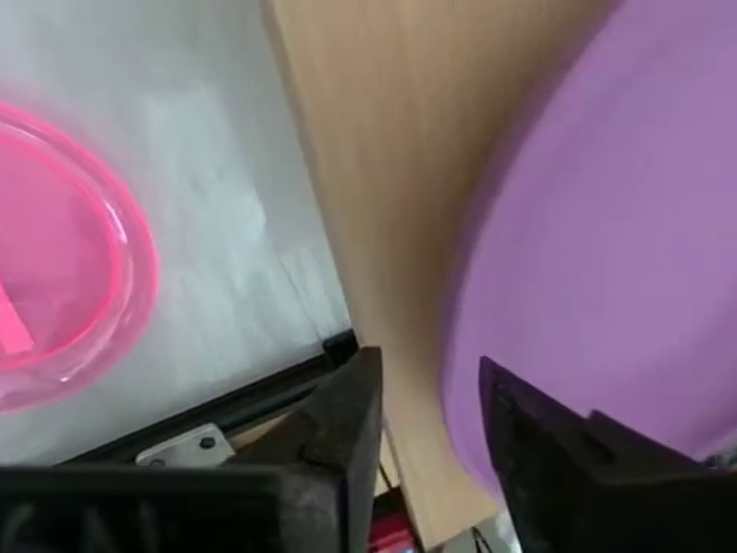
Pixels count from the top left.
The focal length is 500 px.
Question: Let me check the distance from the point at [662, 294] to the purple plate at [680, 215].
Answer: 35 mm

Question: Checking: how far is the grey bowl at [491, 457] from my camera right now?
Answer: Grey bowl not found

